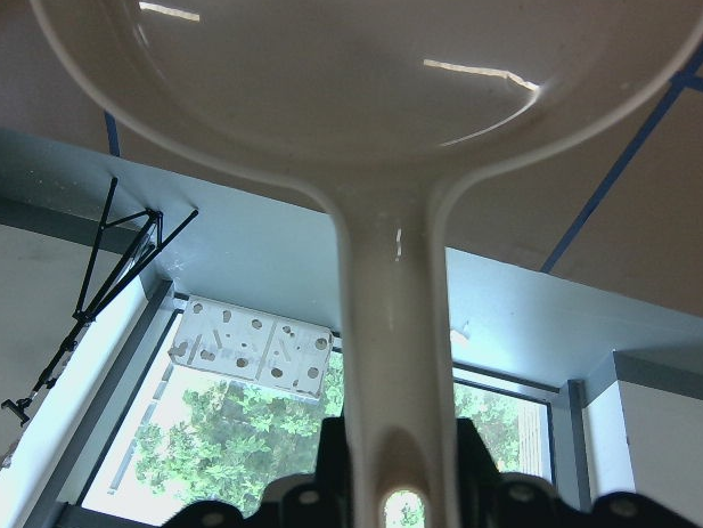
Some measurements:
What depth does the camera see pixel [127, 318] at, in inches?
72.9 in
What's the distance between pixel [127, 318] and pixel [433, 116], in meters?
1.849 m
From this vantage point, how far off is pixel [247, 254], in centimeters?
180.9 cm
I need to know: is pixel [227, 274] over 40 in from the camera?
Yes
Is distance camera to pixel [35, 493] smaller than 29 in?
No
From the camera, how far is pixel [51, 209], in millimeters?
1820 mm
